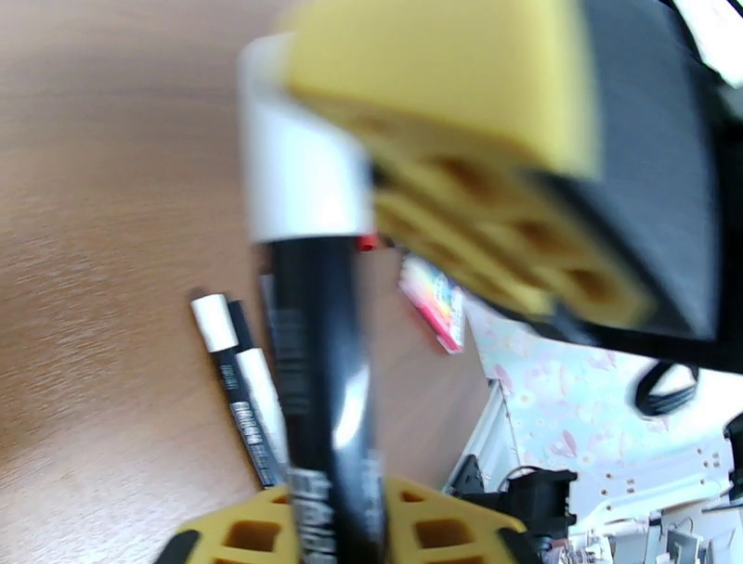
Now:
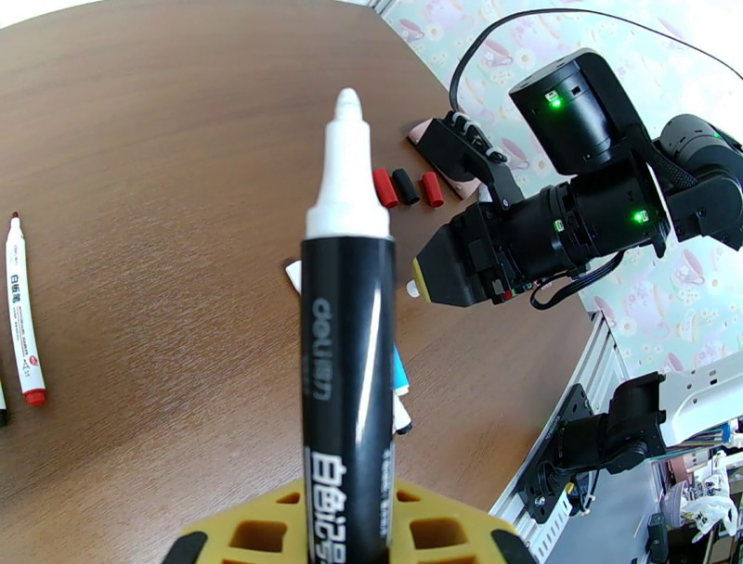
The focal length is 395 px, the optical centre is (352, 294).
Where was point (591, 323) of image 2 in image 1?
[488, 390]
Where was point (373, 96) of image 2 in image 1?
hidden
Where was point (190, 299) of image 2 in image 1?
[74, 322]
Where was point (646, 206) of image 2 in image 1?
moved
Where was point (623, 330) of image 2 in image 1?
[519, 402]
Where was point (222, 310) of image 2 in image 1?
[110, 343]
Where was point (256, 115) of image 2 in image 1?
[199, 99]
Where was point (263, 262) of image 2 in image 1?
[167, 287]
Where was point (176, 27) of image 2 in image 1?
out of view
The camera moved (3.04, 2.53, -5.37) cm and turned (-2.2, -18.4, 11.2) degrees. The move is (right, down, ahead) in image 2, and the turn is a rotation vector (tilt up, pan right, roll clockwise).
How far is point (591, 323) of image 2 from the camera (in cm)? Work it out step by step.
Match in image 1: (488, 390)
Lens distortion: too large to triangulate
Depth by eye ≈ 54.2 cm
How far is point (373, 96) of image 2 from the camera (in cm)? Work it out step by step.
Match in image 1: hidden, so can't triangulate
Depth by eye ≈ 44.8 cm
